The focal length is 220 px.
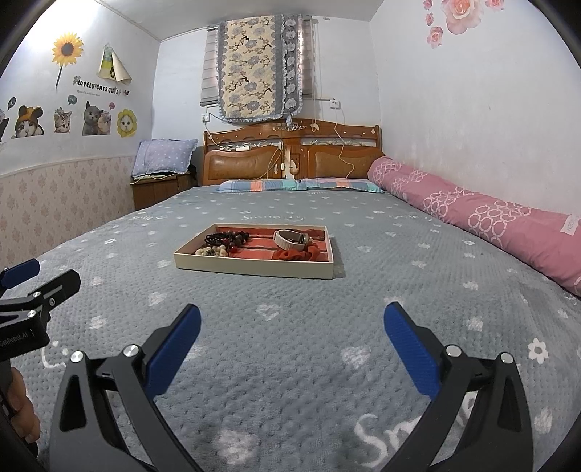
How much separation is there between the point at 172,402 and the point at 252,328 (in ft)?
0.496

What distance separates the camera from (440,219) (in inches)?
34.23

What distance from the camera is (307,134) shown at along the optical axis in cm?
202.3

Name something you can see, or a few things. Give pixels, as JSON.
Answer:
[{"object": "white-strapped watch", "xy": [290, 238]}]

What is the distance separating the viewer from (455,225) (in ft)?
2.471

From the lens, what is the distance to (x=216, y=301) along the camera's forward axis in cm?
33.9

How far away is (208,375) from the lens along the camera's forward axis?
0.195 metres

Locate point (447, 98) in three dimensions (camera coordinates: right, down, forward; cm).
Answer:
(92.9, -83.4, 89.4)

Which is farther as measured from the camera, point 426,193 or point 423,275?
point 426,193

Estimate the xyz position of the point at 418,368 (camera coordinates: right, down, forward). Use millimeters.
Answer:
(48, 49, 64)

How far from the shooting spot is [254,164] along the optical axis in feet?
6.500

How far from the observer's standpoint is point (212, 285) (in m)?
0.381

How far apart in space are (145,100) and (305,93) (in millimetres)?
1795

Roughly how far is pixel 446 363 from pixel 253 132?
2.298m

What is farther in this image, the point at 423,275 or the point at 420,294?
the point at 423,275

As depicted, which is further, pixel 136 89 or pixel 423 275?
pixel 136 89

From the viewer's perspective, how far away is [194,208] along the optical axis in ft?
3.523

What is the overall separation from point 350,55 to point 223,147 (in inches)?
67.43
